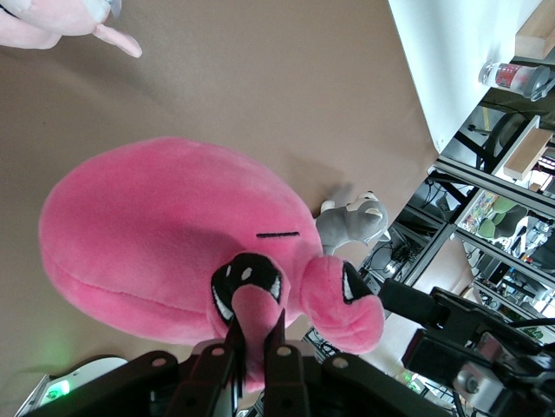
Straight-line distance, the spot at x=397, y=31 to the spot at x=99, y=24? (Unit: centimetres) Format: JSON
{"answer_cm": 66.4}

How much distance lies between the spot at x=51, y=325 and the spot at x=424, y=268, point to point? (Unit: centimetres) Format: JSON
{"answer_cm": 160.2}

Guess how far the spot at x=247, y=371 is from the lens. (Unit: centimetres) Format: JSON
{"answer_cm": 13.2}

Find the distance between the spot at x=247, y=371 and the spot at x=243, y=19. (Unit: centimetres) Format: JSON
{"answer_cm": 53.3}

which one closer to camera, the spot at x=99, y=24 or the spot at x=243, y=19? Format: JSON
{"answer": "spot at x=99, y=24"}

